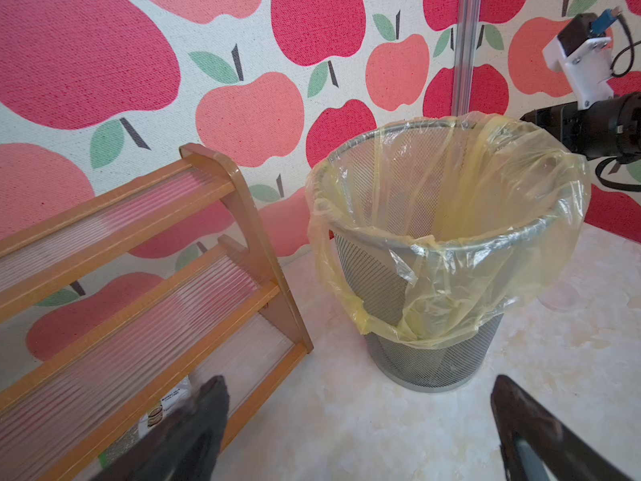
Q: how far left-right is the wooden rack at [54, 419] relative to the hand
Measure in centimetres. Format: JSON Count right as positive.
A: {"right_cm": -28.2}
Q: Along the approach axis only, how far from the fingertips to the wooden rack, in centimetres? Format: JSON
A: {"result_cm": 8.7}
